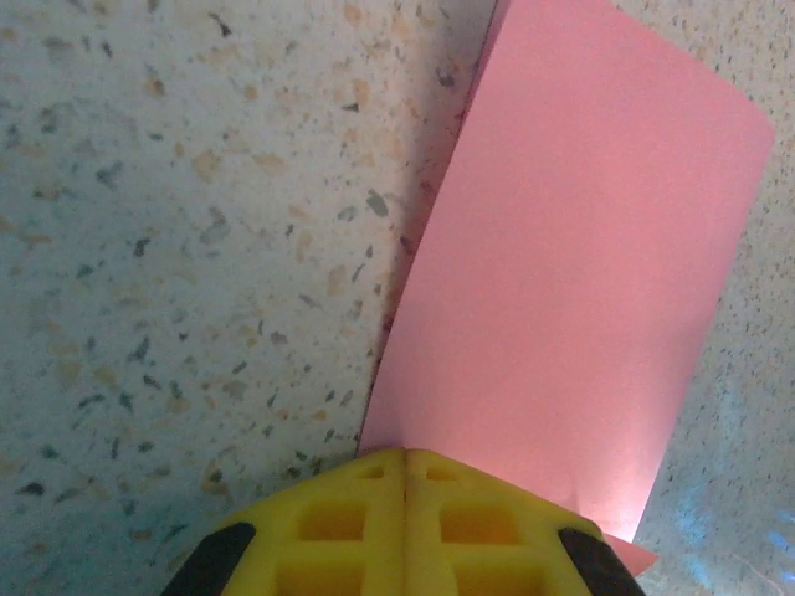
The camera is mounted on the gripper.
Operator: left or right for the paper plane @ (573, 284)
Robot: right
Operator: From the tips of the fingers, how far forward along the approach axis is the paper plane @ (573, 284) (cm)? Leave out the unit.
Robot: 3.3
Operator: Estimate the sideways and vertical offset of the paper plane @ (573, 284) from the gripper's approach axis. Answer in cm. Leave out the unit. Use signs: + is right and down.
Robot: 3.8, -2.5
